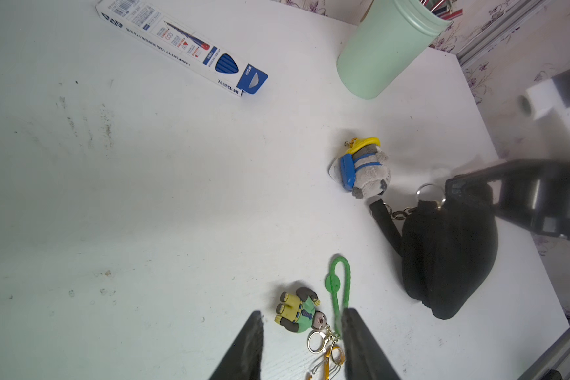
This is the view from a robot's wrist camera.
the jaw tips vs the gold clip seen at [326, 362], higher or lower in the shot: higher
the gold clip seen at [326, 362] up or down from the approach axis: down
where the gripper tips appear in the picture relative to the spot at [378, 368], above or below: above
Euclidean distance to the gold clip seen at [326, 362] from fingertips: 213mm
